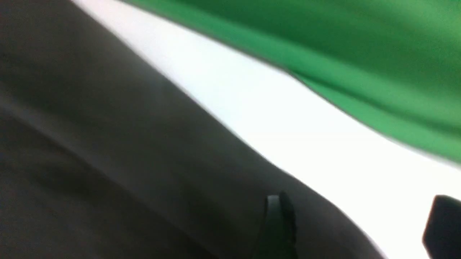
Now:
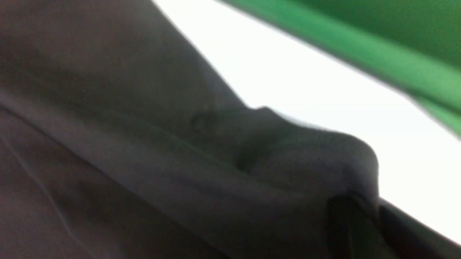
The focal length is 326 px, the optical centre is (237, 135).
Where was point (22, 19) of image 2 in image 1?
out of view
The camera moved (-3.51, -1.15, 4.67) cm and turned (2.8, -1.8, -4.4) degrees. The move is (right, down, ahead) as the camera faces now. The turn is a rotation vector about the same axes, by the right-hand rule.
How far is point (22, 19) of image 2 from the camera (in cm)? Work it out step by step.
Same point in image 1: out of view, so can't triangulate
Estimated depth ~ 17.7 cm
